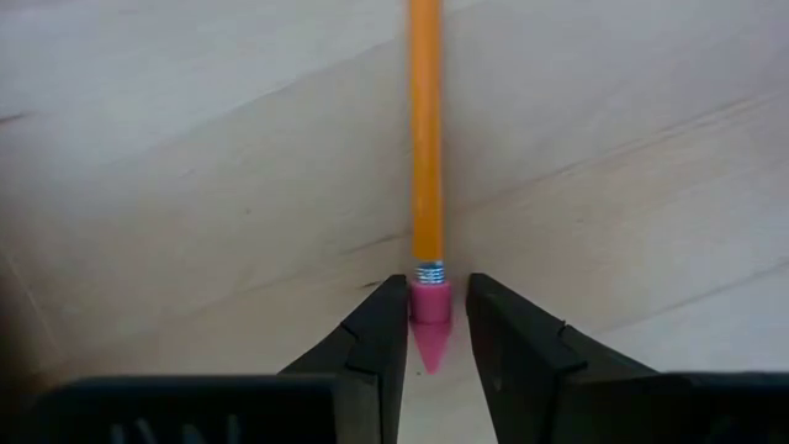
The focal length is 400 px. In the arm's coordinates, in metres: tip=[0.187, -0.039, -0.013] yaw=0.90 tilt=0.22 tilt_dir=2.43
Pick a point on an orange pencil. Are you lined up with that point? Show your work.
Orange pencil: at (432, 297)
Where the gripper would land: (434, 296)
Error right in the image ~ -0.001 m
Error up in the image ~ 0.002 m
Image right, in the arm's axes = (cos(yaw), sin(yaw)) = (cos(0.90), sin(0.90)) = (0.622, 0.783)
Image up, in the arm's axes = (-sin(yaw), cos(yaw)) = (-0.783, 0.622)
Move = error right * image right + error up * image up = -0.001 * (0.622, 0.783) + 0.002 * (-0.783, 0.622) = (-0.002, 0.000) m
Target = tip + move = (0.187, -0.039) + (-0.002, 0.000) = (0.185, -0.039) m
Distance to move = sqrt((-0.002)**2 + 0.000**2) = 0.002 m
Lined up (within 0.02 m)? 0.002 < 0.02, so yes
